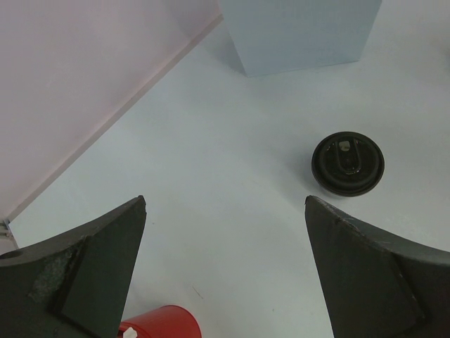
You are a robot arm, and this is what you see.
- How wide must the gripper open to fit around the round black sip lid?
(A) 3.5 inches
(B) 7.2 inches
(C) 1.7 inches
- (A) 3.5 inches
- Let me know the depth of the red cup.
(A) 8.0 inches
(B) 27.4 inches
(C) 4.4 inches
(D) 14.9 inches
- (D) 14.9 inches
